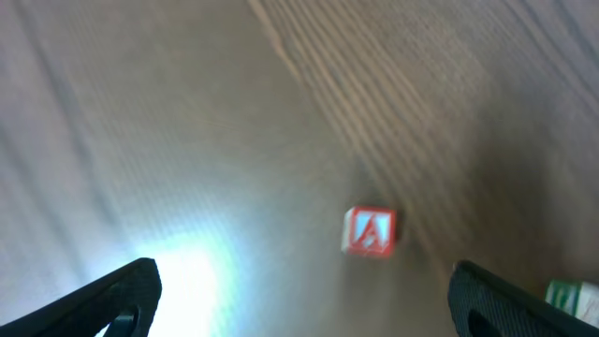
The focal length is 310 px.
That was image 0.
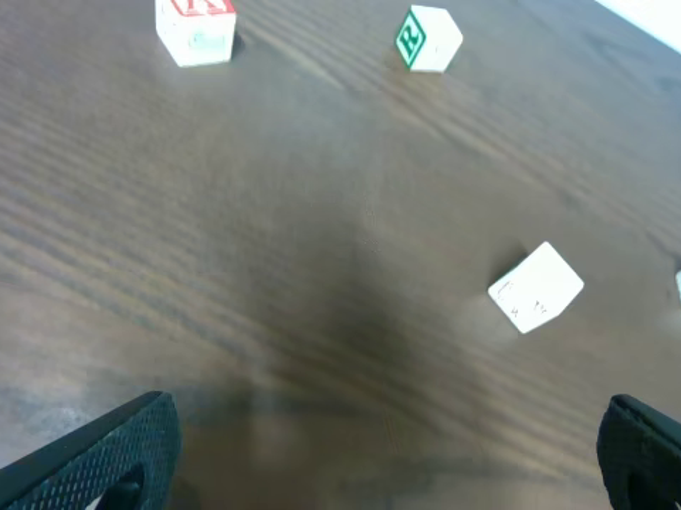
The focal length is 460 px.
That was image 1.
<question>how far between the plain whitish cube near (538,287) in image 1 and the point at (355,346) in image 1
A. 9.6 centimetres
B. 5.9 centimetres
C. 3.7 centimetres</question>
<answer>A. 9.6 centimetres</answer>
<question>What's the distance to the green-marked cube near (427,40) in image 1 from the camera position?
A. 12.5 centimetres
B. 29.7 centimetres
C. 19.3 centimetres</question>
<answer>B. 29.7 centimetres</answer>
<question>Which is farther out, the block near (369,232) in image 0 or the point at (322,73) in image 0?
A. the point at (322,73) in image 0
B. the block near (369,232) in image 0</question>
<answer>A. the point at (322,73) in image 0</answer>
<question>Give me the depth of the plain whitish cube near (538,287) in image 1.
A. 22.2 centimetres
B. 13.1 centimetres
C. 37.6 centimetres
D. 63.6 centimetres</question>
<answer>A. 22.2 centimetres</answer>
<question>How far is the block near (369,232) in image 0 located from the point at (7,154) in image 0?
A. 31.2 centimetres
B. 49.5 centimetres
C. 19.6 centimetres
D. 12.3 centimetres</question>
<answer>A. 31.2 centimetres</answer>
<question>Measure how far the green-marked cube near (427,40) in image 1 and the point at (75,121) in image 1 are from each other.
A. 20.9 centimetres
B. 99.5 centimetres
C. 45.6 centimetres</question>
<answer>A. 20.9 centimetres</answer>
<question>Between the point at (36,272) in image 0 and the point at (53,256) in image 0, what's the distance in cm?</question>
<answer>1.7 centimetres.</answer>
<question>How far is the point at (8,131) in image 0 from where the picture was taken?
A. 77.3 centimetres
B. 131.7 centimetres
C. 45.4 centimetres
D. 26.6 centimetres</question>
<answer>D. 26.6 centimetres</answer>
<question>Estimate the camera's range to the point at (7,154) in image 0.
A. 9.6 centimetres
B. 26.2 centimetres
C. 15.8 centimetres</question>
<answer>B. 26.2 centimetres</answer>
